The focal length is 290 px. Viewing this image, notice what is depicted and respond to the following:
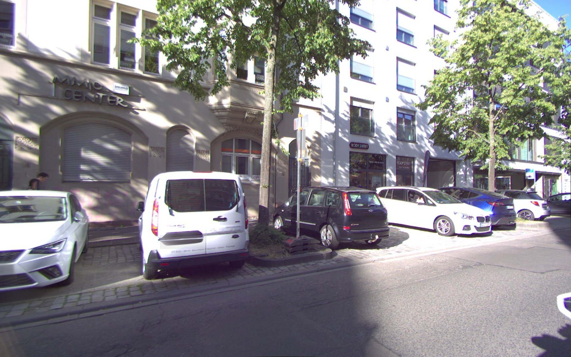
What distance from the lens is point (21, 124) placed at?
29.5ft

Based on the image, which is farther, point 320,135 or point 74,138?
point 320,135

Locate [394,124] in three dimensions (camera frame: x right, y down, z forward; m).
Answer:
(6.54, -3.30, 17.90)

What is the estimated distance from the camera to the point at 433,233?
9.63 metres

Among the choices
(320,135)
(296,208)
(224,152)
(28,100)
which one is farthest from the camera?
(320,135)

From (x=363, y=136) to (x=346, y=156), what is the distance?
177 centimetres

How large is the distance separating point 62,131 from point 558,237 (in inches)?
637

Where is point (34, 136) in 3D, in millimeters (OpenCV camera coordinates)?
(-7934, -1342, 9168)

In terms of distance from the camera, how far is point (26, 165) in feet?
29.7

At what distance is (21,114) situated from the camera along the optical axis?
9.01 metres

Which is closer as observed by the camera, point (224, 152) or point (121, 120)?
point (121, 120)

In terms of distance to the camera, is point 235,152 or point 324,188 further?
point 324,188

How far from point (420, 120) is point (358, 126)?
543 centimetres

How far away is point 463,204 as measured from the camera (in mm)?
9875

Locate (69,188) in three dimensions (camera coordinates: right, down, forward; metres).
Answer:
(-7.27, 0.25, 9.77)

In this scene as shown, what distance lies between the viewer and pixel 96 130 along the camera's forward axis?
1035cm

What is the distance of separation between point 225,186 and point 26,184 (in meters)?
5.98

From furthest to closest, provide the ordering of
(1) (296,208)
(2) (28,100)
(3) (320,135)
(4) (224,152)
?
1. (3) (320,135)
2. (4) (224,152)
3. (2) (28,100)
4. (1) (296,208)

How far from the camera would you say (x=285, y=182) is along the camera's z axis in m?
13.8

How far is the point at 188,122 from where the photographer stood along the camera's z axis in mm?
11582

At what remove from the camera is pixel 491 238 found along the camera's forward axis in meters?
9.19

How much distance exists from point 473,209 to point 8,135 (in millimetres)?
14870

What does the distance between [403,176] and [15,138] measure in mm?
18204
